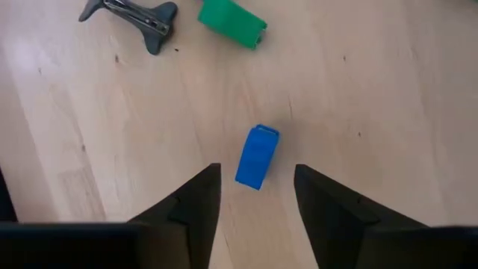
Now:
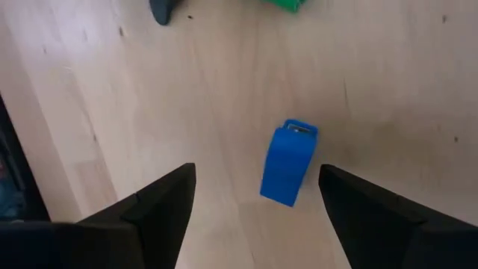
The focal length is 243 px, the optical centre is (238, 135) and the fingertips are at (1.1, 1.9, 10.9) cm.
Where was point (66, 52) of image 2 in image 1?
[62, 73]
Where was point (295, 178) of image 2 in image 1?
[262, 167]
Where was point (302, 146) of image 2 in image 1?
[269, 142]
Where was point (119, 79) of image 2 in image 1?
[112, 97]
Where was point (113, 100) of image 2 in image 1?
[105, 114]
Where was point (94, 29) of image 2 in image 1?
[92, 56]
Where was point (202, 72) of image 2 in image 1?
[185, 91]
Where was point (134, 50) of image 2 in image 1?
[127, 73]
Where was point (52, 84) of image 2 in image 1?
[43, 100]
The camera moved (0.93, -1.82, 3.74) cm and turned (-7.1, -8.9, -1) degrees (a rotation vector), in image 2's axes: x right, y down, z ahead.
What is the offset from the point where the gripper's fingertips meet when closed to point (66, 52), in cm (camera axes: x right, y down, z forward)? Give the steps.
In image 1: (62, 73)
Lens distortion: small
Corrected for the turn = (62, 73) rotated by (7.1, 8.9, 1) degrees = (110, 45)
Parallax in x = 110 - 66 = 44 px
Pixels from centre = 110 - 238 = -128 px
Depth = (focal length × move right - pixels from centre × move ahead) / parallax = (243 × 0.93 - (-128) × 3.74) / 44 = (225.99 - (-478.72)) / 44 = 704.71 / 44 = 16.0 cm
Right of the camera ≈ -11.5 cm
Down from the camera ≈ -5.5 cm
Offset = (right, down, depth) - fingertips = (-11.5, -5.5, 16.0) - (1.1, 1.9, 10.9) = (-12.6, -7.4, 5.1) cm
Would the fingertips close on that exact spot? no
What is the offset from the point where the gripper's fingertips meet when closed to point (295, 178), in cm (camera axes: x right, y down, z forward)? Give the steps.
In image 1: (262, 167)
Lens distortion: small
Corrected for the turn = (262, 167) rotated by (7.1, 8.9, 1) degrees = (300, 138)
Parallax in y = 138 - 178 = -40 px
Pixels from centre = 138 - 135 = 3 px
Depth = (focal length × move down - pixels from centre × move ahead) / parallax = (243 × (-1.82) - 3 × 3.74) / (-40) = (-442.26 - 11.22) / (-40) = -453.48 / (-40) = 11.3 cm
Right of the camera = (x - centre x) × depth / focal length = (295 - 238) × 11.3 / 243 = 2.7 cm
Down from the camera = (y - centre y) × depth / focal length = (178 - 135) × 11.3 / 243 = 2.0 cm
Offset = (right, down, depth) - fingertips = (2.7, 2.0, 11.3) - (1.1, 1.9, 10.9) = (1.6, 0.1, 0.4) cm
Would the fingertips close on that exact spot? yes
